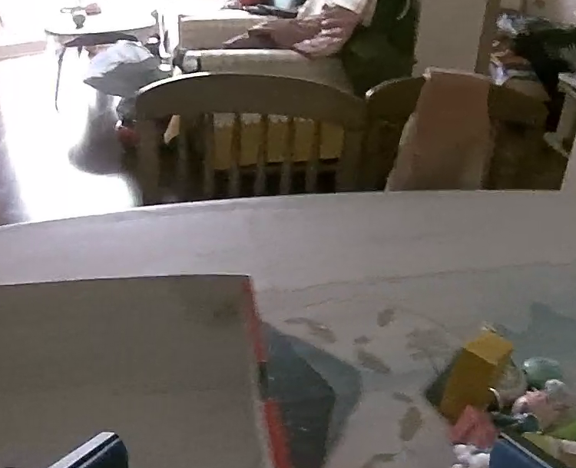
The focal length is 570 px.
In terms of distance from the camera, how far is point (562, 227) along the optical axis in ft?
2.31

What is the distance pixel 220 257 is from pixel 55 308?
236 millimetres

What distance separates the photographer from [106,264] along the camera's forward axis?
571mm

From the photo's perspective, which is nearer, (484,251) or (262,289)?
(262,289)

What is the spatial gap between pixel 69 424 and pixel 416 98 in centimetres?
99.4

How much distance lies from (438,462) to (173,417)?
19.7 cm

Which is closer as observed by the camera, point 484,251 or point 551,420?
point 551,420

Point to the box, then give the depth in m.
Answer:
(70,326), 0.383 m

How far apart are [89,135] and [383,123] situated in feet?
7.09

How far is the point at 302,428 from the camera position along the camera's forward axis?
406 millimetres

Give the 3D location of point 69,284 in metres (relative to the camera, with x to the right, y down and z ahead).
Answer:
(-0.148, 0.032, 0.368)

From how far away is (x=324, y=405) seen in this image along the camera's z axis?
1.401 ft

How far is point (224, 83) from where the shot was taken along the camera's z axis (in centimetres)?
107.5

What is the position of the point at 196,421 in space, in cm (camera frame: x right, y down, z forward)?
(-6.8, 13.5, 40.0)

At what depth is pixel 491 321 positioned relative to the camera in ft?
1.73

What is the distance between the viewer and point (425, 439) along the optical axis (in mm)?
399

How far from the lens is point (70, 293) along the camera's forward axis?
0.37m

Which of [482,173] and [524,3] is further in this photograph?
[524,3]
